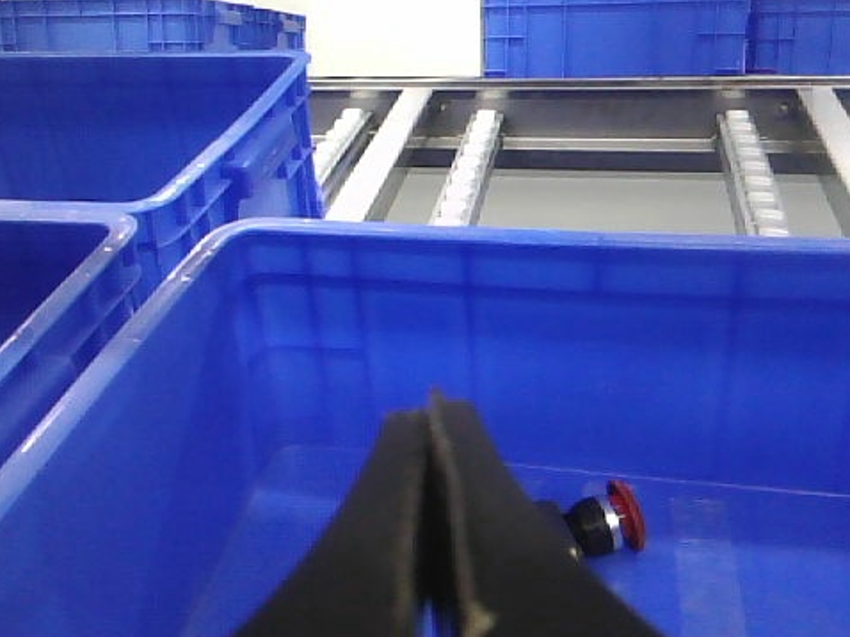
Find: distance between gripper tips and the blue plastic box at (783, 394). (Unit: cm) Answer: 38.5cm
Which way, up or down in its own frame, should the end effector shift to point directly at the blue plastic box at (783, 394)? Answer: down
